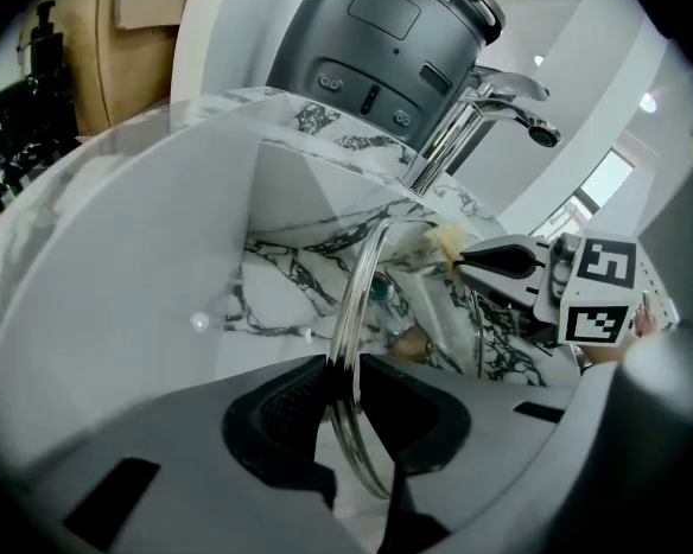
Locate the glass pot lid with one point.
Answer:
(360,287)

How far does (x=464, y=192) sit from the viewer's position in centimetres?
28.4

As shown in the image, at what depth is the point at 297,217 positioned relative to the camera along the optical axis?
0.208m

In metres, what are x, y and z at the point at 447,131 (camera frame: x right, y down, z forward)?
(0.124, -0.174, 0.161)

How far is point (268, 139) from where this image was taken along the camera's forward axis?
0.136 meters

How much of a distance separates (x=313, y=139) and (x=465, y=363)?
1.367 feet

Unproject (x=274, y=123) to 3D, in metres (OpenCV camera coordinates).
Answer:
(-0.082, -0.178, 0.158)

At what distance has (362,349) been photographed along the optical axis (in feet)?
0.680

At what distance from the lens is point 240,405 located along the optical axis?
49 millimetres

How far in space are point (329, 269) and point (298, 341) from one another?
11.3 cm

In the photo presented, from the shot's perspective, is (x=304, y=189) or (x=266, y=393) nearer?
(x=266, y=393)

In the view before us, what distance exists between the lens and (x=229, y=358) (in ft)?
0.460

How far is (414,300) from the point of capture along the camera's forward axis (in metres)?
0.300

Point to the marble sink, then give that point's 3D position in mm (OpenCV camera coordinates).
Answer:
(281, 287), at (-78, 13, 208)

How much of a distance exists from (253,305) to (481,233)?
0.413 metres

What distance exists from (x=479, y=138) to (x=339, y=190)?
63.7 cm

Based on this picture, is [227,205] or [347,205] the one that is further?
[347,205]

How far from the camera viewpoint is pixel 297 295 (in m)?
0.211

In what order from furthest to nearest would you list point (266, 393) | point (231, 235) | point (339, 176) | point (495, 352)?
point (495, 352), point (339, 176), point (231, 235), point (266, 393)
